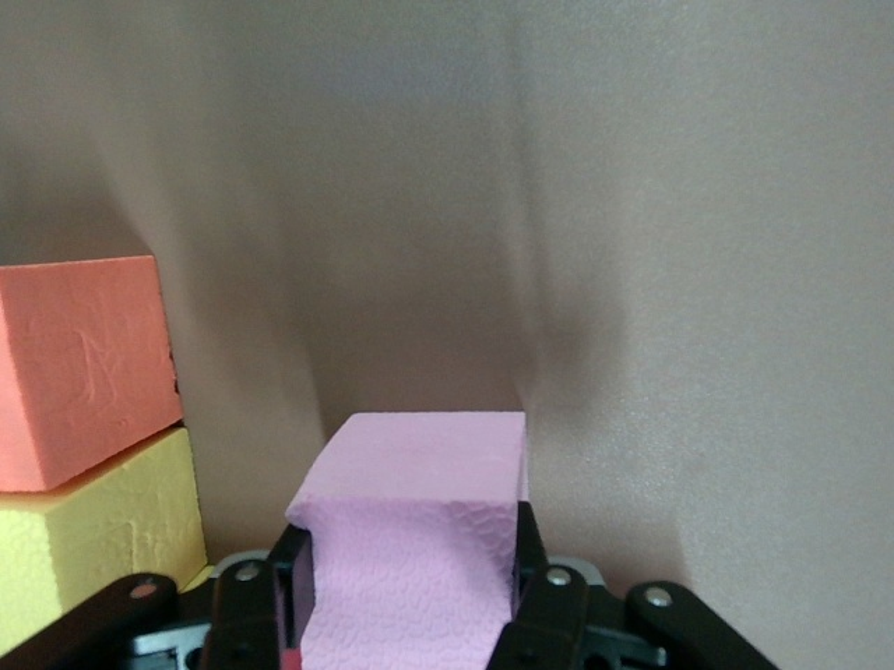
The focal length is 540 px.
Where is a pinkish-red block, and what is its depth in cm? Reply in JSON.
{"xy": [88, 390], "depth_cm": 16.2}
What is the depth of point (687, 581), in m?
0.18
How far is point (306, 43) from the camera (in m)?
0.17
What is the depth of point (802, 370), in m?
0.16
